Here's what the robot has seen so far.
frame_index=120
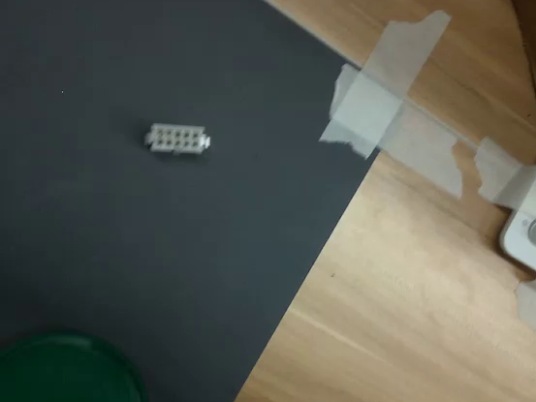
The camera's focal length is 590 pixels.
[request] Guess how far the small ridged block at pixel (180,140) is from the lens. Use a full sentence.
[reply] The distance from the camera to the small ridged block at pixel (180,140) is 288 millimetres.
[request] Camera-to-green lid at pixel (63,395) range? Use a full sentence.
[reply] From the viewpoint of this photo, the green lid at pixel (63,395) is 304 millimetres away.
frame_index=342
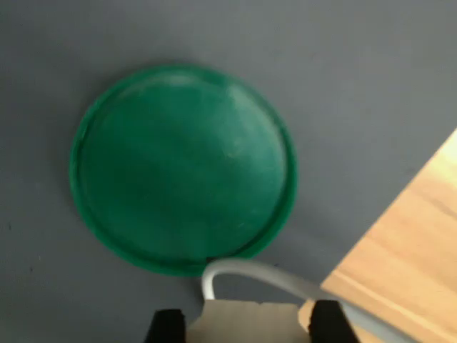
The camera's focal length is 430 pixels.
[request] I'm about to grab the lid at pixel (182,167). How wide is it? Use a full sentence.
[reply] From the image, the width of the lid at pixel (182,167) is estimated at 88 millimetres.
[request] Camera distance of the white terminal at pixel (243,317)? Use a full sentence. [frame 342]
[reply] The estimated depth of the white terminal at pixel (243,317) from the camera is 102 millimetres.
